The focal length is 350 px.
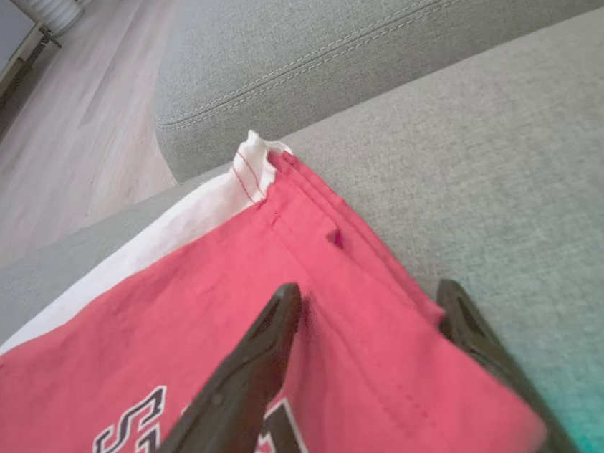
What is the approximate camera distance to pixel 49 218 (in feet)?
4.164

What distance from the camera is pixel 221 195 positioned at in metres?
0.148

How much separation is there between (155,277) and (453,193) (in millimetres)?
110

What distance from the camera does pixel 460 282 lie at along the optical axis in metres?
0.087

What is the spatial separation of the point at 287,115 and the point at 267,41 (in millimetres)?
58

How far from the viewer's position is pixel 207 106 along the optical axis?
1.073ft

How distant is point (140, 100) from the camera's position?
4.515 ft

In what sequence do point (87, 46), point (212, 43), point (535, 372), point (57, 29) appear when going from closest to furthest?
point (535, 372) < point (212, 43) < point (87, 46) < point (57, 29)

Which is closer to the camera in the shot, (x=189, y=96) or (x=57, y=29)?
(x=189, y=96)

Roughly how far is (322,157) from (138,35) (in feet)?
6.540

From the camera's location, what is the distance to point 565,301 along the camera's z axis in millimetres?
71

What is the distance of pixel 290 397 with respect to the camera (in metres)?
0.092

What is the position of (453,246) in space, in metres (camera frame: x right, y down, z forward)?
(0.042, 0.005, 0.094)

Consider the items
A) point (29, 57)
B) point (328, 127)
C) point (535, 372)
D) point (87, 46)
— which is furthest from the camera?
point (29, 57)

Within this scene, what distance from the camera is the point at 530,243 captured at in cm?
8.3

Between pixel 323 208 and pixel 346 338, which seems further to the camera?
pixel 323 208

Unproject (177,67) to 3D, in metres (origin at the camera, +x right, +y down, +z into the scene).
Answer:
(-0.112, -0.145, 0.361)

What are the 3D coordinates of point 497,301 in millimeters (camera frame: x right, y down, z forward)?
(48, 18, 79)

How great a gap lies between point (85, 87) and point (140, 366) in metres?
1.998

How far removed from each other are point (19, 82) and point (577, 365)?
3.242 metres

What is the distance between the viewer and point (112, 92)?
1571mm

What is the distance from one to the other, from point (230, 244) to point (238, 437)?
0.079 metres

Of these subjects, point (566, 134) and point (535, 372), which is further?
point (566, 134)
